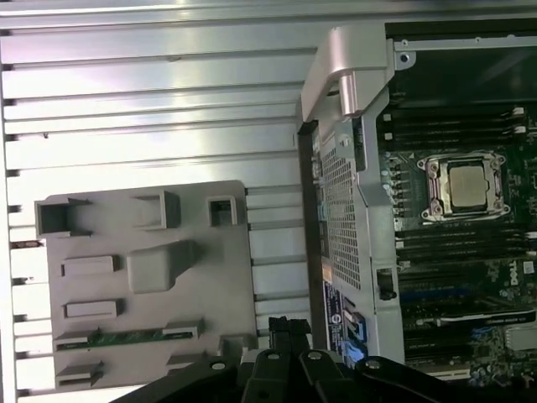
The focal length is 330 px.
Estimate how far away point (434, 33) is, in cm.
21.5
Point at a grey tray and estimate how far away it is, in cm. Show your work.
Pixel: (227, 278)
Edge pixels: (49, 293), (251, 276)
Apparent size = √((251 − 49)² + (293 − 276)²) = 203 px
Actual size ≈ 21.7 cm
Distance from the camera = focal length × actual size ÷ apparent size = 330 × 21.7 ÷ 203 = 35.3 cm
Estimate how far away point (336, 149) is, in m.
0.225
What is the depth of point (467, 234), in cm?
36.4
